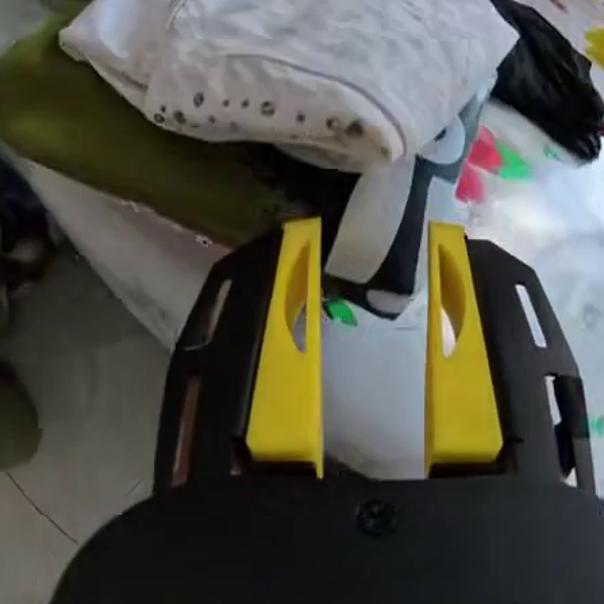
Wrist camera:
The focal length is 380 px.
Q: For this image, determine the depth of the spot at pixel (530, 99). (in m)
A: around 0.515 meters
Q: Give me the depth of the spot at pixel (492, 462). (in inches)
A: around 2.5 inches
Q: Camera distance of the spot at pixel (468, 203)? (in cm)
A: around 46.7 centimeters
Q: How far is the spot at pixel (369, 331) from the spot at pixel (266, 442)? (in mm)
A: around 326 millimeters
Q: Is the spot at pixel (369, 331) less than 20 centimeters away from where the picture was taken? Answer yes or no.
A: no
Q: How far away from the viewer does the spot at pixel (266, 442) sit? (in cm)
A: around 7.2 centimeters
